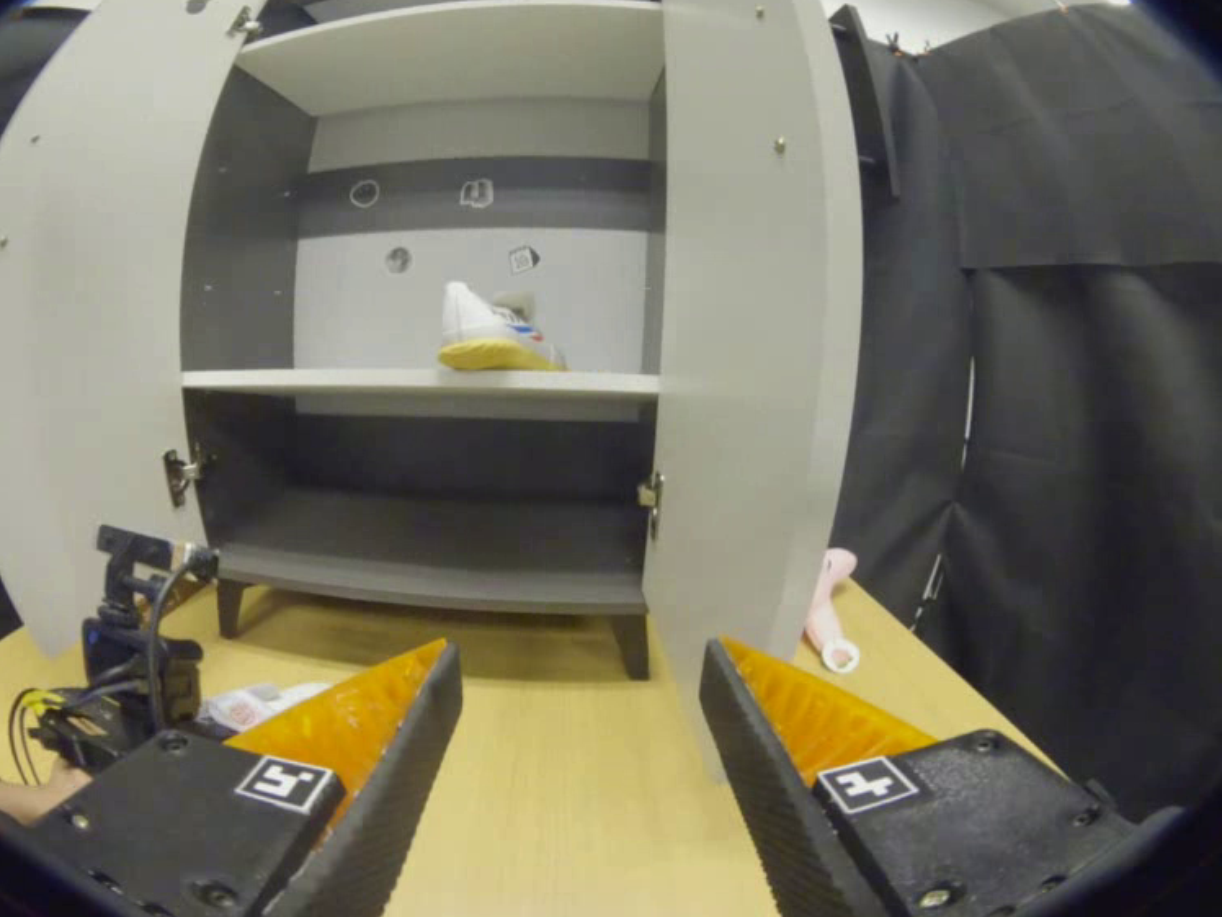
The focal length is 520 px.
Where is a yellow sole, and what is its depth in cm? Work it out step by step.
Pixel: (474, 355)
Edges: (440, 354), (539, 354)
Size in pixels = 539 − 440 = 99 px
Actual size ≈ 8.0 cm
Distance from the camera = focal length × actual size / size in pixels = 520 × 8.0 / 99 = 42.0 cm
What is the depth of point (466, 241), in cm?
63.9
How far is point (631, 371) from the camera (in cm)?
68.3
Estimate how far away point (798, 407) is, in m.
0.184
